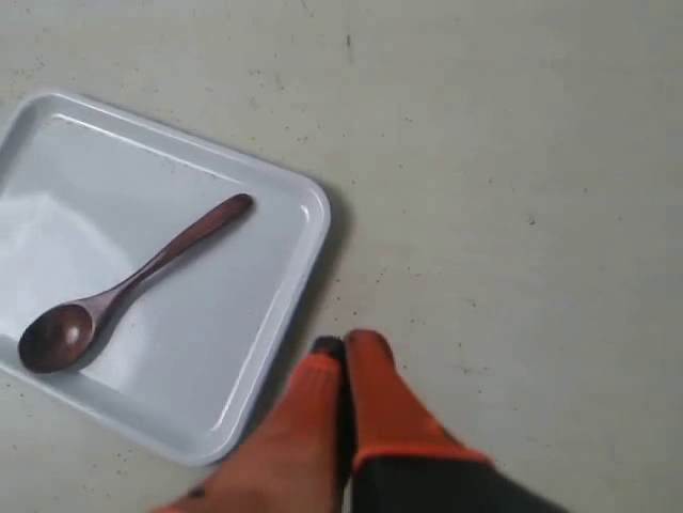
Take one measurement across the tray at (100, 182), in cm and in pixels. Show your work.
True span ~ 19.5 cm
Edge pixels: (73, 405), (186, 135)
Apparent span = sqrt((186 - 73)**2 + (405 - 135)**2) = 293 px
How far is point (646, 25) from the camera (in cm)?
35.9
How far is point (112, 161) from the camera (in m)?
0.392
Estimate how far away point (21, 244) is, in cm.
38.6
